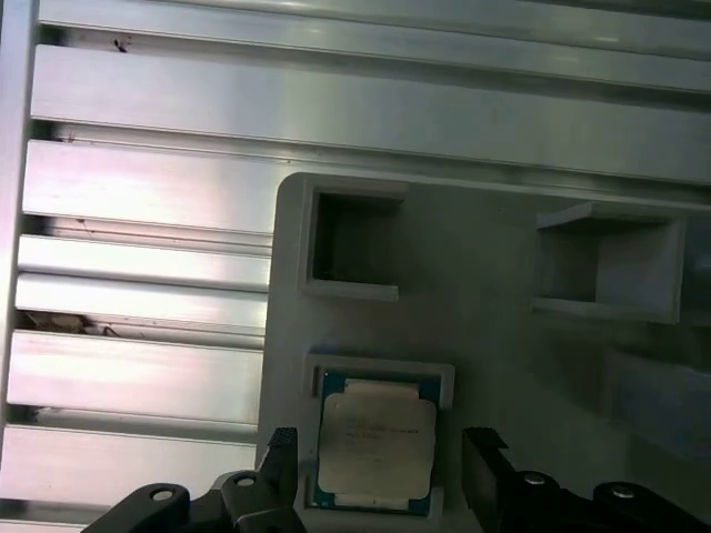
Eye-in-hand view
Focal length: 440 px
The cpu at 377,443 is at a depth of 0.164 m.
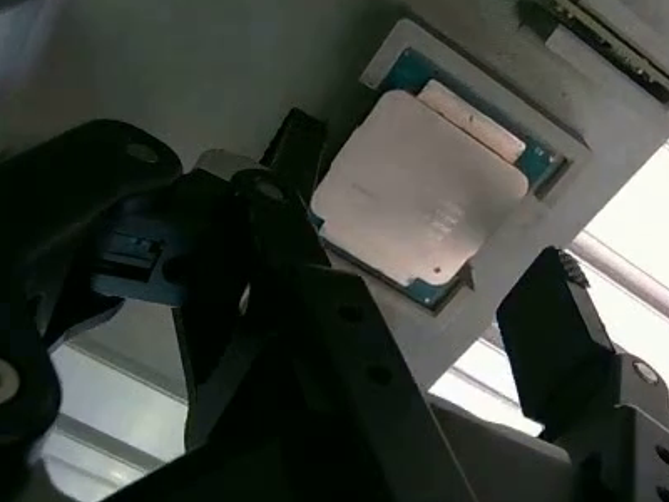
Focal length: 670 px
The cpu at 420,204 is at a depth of 0.160 m.
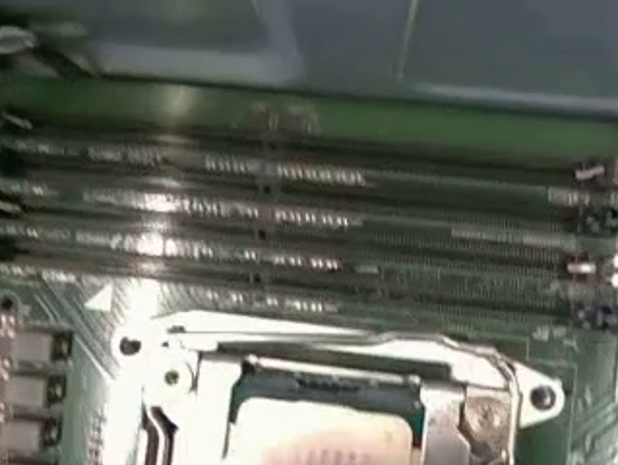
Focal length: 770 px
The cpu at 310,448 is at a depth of 0.169 m.
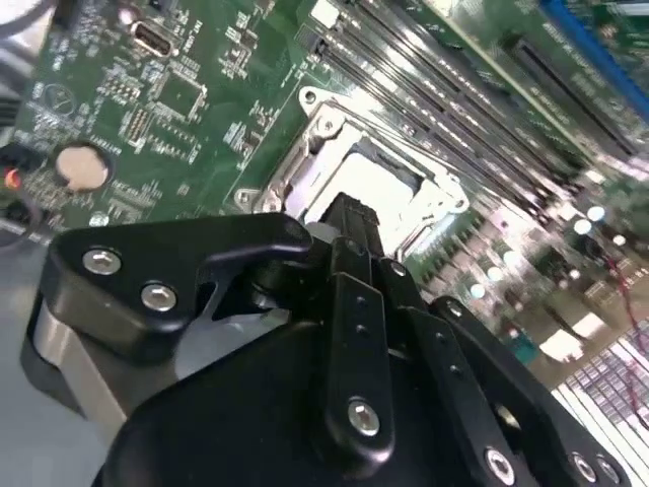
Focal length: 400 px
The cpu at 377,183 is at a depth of 0.191 m.
